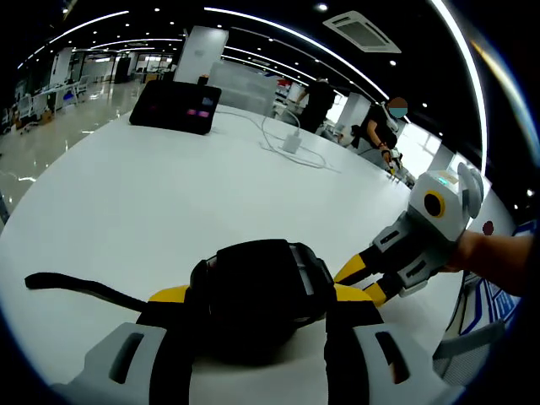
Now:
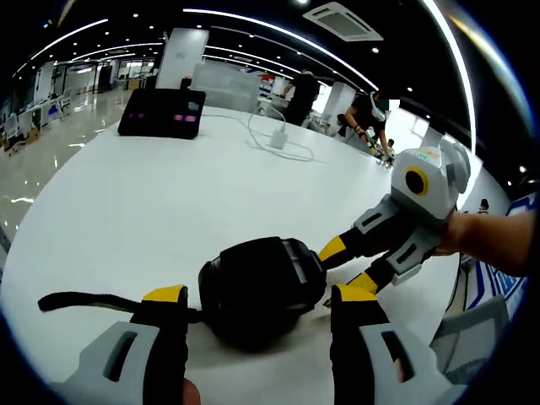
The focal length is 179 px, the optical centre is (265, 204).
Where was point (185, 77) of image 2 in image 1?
[202, 75]
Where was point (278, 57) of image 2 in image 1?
[296, 63]
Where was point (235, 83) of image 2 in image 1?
[252, 86]
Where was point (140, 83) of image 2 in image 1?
[157, 78]
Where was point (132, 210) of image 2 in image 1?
[134, 199]
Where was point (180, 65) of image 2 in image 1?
[198, 63]
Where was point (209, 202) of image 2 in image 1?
[215, 199]
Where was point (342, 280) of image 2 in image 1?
hidden
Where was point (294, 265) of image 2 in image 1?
[301, 273]
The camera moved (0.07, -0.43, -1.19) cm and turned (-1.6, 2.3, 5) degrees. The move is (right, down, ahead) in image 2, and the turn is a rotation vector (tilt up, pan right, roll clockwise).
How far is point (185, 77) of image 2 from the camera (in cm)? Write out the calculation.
Match in image 1: (202, 75)
Lens distortion: too large to triangulate
Depth by eye: about 318.2 cm
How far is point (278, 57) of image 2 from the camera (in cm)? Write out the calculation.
Match in image 1: (296, 63)
Lens distortion: too large to triangulate
Depth by eye: about 456.9 cm
